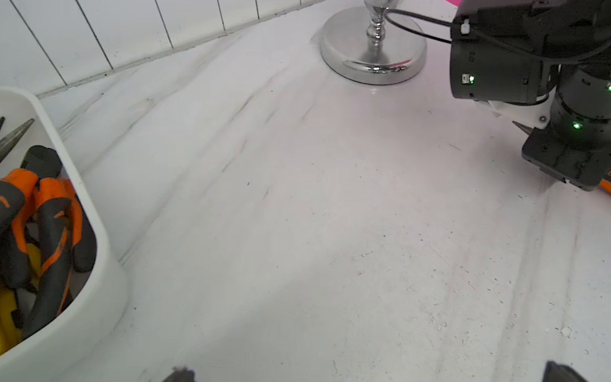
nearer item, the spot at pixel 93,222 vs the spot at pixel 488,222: the spot at pixel 93,222
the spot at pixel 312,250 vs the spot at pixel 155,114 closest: the spot at pixel 312,250
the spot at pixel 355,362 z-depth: 26.0 centimetres
